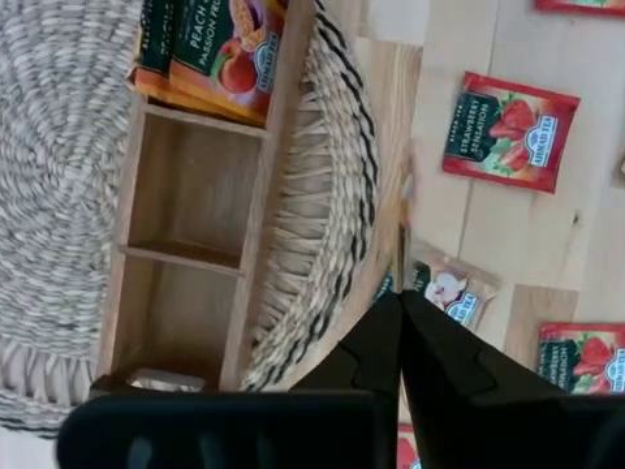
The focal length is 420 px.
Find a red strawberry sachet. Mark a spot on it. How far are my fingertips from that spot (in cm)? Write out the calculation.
Where the fingertips would meet: at (402, 312), depth ≈ 11.0 cm
Red strawberry sachet: at (512, 117), depth ≈ 27.3 cm
Ahead = object depth - fingertip depth = 27.3 - 11.0 = 16.3 cm
Right of the fingertips ≈ 8.7 cm
Down from the fingertips ≈ -9.7 cm
Straight-line distance = √(ahead² + right² + down²) = √(16.3² + 8.7² + (-9.7)²) = 20.9 cm
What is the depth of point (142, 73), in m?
0.20
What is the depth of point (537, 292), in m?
0.29
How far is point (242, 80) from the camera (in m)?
0.22
